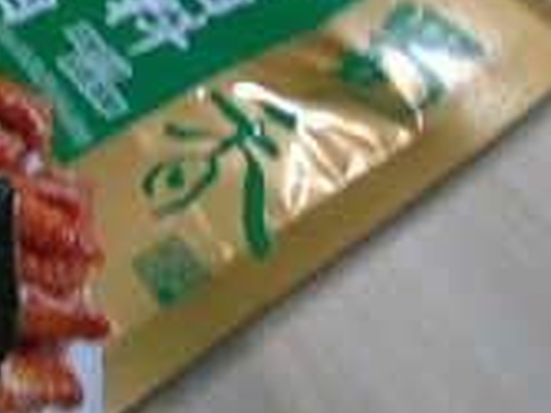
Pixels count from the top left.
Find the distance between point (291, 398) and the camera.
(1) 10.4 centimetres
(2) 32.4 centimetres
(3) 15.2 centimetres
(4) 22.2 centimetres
(3) 15.2 centimetres
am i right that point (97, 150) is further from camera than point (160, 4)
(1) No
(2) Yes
(1) No
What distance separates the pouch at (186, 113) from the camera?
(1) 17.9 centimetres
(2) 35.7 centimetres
(1) 17.9 centimetres
